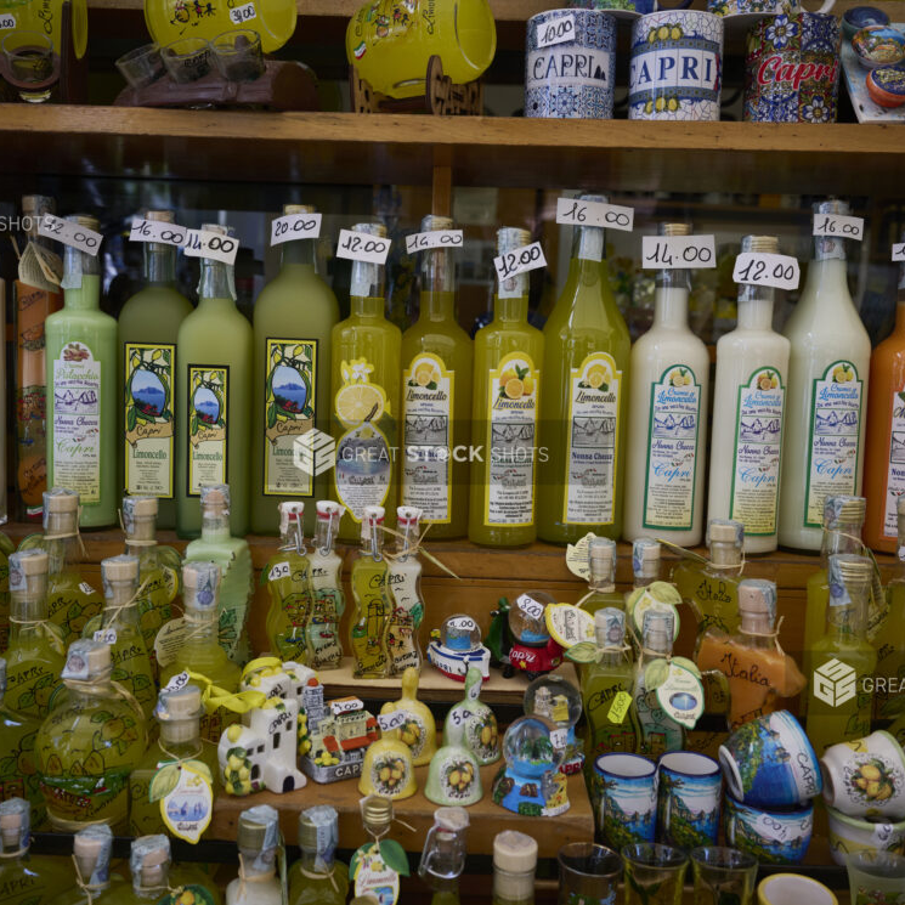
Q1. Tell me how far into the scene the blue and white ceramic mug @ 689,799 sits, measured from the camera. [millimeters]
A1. approximately 977mm

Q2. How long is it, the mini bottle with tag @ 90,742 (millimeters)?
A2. approximately 139mm

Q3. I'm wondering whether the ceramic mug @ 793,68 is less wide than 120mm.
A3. yep

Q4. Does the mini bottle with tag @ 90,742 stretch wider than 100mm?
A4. nope

